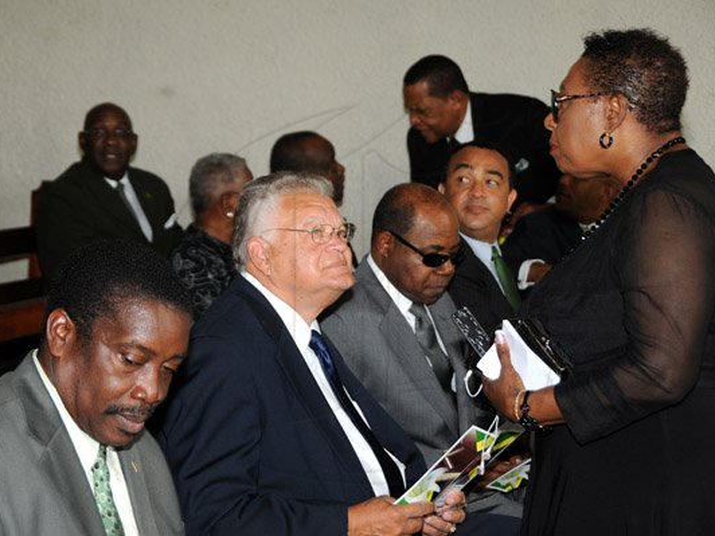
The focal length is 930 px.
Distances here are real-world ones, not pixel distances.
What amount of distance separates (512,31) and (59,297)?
3.77m

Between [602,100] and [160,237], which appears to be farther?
[160,237]

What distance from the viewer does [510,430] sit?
7.16ft

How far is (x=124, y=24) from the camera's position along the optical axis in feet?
17.8

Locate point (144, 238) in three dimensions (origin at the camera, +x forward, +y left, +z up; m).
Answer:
(4.85, 1.11, 0.15)

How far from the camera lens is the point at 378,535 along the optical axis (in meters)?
2.09

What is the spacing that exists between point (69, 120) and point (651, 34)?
14.2ft

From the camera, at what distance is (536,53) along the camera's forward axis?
16.1ft

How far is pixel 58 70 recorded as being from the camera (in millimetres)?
5546

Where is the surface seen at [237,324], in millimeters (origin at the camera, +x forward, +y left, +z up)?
(2169, 279, -131)

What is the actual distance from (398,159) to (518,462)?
2.75 m

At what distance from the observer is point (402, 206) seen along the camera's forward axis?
9.48ft

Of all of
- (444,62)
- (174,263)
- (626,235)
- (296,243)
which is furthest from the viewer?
(444,62)

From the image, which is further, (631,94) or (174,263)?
(174,263)

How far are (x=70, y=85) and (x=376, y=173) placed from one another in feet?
6.35

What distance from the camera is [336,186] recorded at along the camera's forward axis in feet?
14.2

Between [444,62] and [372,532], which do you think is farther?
[444,62]

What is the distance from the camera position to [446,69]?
4.51 m

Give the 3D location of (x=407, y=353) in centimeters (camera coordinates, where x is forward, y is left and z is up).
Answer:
(271, -15, -25)

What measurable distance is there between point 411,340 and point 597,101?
104 cm

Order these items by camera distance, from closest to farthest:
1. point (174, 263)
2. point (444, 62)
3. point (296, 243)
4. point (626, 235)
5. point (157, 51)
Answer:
point (626, 235), point (296, 243), point (174, 263), point (444, 62), point (157, 51)

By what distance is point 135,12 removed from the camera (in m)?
5.41

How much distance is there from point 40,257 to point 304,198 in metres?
2.81
